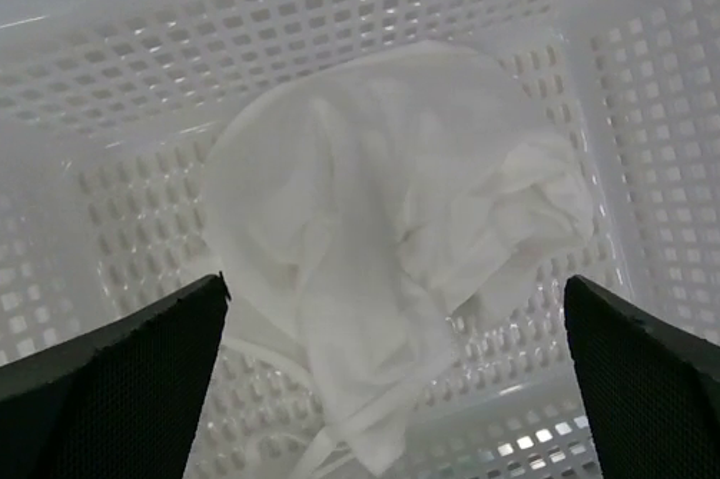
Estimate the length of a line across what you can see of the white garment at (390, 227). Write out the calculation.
Actual size ≈ 15.9 cm
Edge pixels: (323, 71), (450, 365)
Size in the image = √((450 - 323)² + (365 - 71)²) = 320 px
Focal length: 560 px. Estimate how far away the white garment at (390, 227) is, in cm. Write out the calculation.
Depth = focal length · actual size / size in the image = 560 · 15.9 / 320 = 27.8 cm
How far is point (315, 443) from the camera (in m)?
0.285
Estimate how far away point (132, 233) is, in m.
0.282
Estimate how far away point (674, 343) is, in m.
0.097
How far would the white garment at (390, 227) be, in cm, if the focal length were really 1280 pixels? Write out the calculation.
Depth = focal length · actual size / size in the image = 1280 · 15.9 / 320 = 63.6 cm
